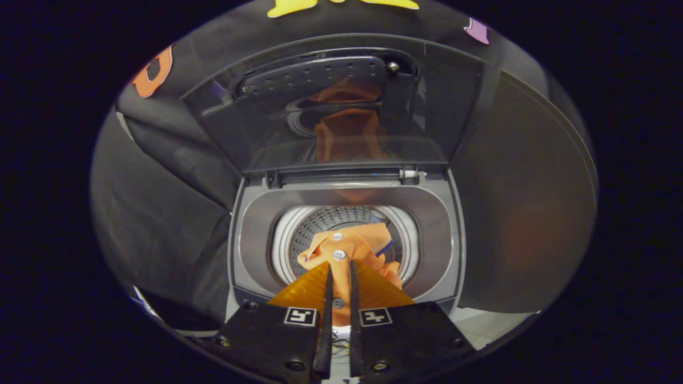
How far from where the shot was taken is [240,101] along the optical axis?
0.131 metres

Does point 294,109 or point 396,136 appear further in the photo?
point 396,136

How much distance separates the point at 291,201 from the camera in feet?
0.905

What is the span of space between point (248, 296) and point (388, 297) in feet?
0.690

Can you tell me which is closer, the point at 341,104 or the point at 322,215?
the point at 341,104

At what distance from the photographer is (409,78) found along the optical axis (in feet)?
0.379

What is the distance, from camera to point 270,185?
10.14 inches

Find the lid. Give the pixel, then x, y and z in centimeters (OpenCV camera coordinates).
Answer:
(341, 106), at (-0.5, -10.0, 15.2)

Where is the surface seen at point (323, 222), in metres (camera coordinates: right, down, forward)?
(-0.040, 0.056, 0.288)

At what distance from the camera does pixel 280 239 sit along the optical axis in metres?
0.282

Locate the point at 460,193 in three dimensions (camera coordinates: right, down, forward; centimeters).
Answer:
(16.9, -0.1, 21.4)

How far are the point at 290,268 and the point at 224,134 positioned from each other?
0.857 feet

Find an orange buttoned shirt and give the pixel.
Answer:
(349,245)

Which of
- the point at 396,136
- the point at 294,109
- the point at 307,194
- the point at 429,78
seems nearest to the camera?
the point at 429,78

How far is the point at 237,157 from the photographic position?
208 mm

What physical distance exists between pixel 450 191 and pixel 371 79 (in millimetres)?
193

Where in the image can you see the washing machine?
(245, 240)

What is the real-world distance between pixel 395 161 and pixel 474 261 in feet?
0.690

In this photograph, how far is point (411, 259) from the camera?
0.238 meters

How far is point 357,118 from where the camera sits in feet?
0.537
